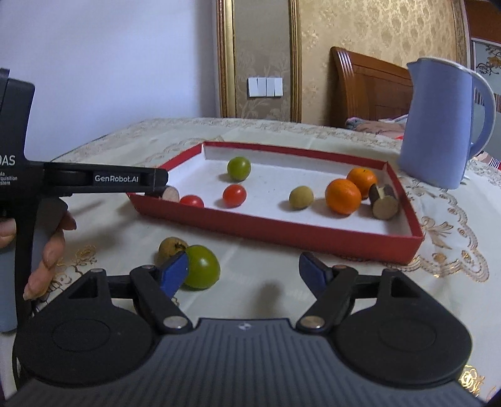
the depth move for the green fruit at (202, 266) to reach the small yellow fruit at (301, 197), relative to the camera, is farther
In this photo, the way the green fruit at (202, 266) must go, left or right, to reach the red tray at (282, 230) is right.
For the small yellow fruit at (301, 197) to get to the green fruit at (202, 266), it must be dragged across the image to the left.
For the green fruit at (202, 266) versus the small yellow fruit at (301, 197) in the camera frame, the vertical direction is down.
